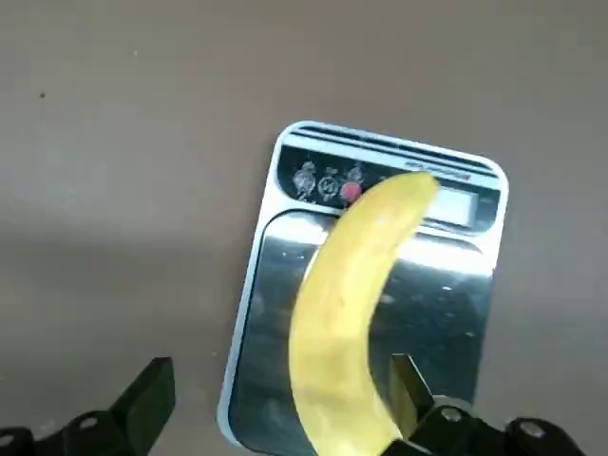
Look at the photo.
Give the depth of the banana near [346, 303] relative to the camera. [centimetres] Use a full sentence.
Looking through the camera, the banana near [346, 303] is about 19 cm away.
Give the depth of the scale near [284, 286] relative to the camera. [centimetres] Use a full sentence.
Looking through the camera, the scale near [284, 286] is about 22 cm away.
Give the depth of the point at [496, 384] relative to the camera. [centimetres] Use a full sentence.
Looking through the camera, the point at [496, 384] is about 24 cm away.
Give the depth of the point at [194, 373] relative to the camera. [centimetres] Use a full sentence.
Looking through the camera, the point at [194, 373] is about 24 cm away.
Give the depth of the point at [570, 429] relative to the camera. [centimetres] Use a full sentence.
Looking through the camera, the point at [570, 429] is about 24 cm away.
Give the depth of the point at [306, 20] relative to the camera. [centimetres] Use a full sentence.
Looking through the camera, the point at [306, 20] is about 26 cm away.
